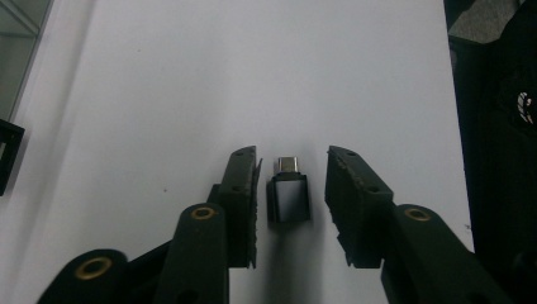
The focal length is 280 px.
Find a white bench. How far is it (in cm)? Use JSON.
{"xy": [253, 76], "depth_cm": 12.9}
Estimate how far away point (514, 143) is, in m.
0.163
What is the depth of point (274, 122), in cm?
12.5
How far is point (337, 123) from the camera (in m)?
0.127
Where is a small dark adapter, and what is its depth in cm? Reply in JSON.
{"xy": [289, 198], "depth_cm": 10.9}
